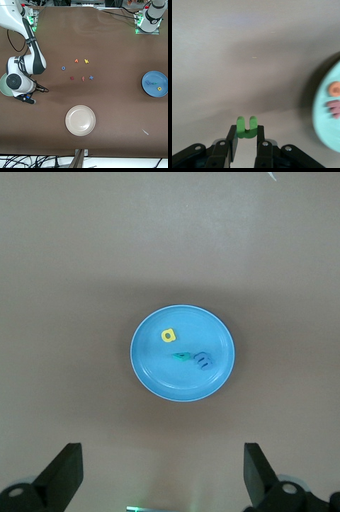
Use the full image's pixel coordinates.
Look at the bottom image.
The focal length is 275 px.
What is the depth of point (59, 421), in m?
0.611
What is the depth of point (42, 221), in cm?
47.4
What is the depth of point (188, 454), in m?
0.628
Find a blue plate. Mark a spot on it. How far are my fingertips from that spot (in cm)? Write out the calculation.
Where the fingertips would meet: pixel (164, 448), depth ~ 16.4 cm
Blue plate: pixel (158, 374), depth ~ 55.3 cm
Forward = object depth - fingertip depth = 55.3 - 16.4 = 38.9 cm
Right of the fingertips ~ -3.6 cm
Down from the fingertips ~ -0.4 cm
Distance = sqrt(forward**2 + right**2 + down**2) = sqrt(38.9**2 + (-3.6)**2 + (-0.4)**2) = 39.1 cm
